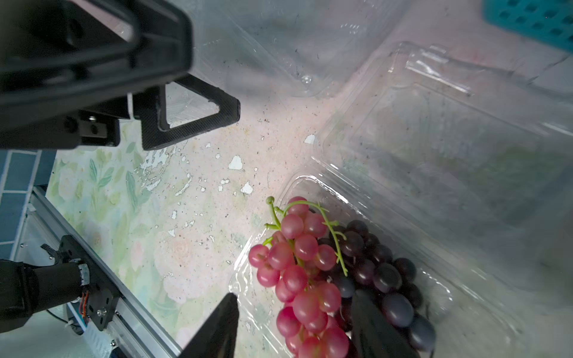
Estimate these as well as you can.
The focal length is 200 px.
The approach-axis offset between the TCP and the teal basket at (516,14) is 134mm.
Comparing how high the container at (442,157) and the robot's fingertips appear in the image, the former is higher.
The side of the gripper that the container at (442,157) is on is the right.
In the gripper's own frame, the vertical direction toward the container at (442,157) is up.
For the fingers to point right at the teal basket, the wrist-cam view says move up.
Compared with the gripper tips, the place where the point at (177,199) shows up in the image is higher.
